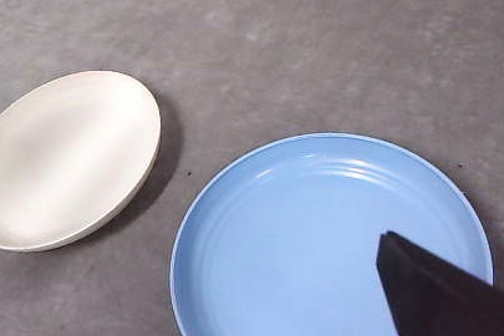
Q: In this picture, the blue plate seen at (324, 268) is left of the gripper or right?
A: Right, no doubt.
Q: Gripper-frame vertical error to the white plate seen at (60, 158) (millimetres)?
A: Go 160 millimetres down.
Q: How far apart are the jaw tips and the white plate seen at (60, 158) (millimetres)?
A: 428 millimetres from the fingertips.
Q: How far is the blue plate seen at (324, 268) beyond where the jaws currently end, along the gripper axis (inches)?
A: About 8.3 inches.
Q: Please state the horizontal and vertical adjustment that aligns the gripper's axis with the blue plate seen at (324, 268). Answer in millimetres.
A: Go 102 millimetres right and 160 millimetres down.
